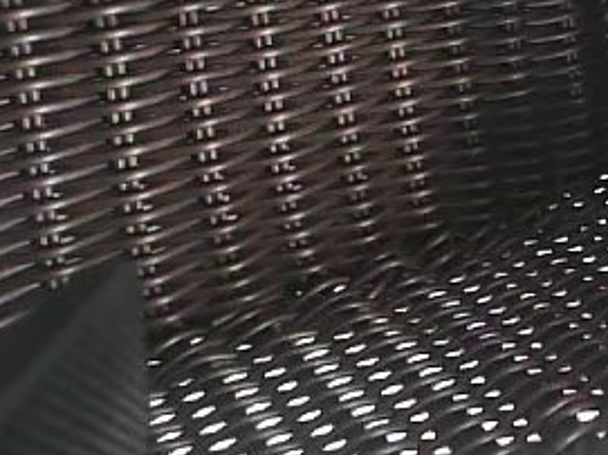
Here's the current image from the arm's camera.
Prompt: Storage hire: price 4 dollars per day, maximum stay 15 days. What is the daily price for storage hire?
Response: The storage hire price is 4 dollars per day.

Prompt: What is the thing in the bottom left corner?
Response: A dark, ridged, pointed piece, likely a gripper finger

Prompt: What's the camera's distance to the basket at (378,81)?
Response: 30.5 centimetres or so.

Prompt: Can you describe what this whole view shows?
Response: This is a close view of a dark, woven surface that looks like wicker, with an upright side meeting a lower surface at an angle. Bright light shows through many small gaps in the lower part. A dark, ridged, pointed shape pokes in from one edge, and is probably part of the gripper.

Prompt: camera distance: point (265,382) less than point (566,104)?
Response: Yes.

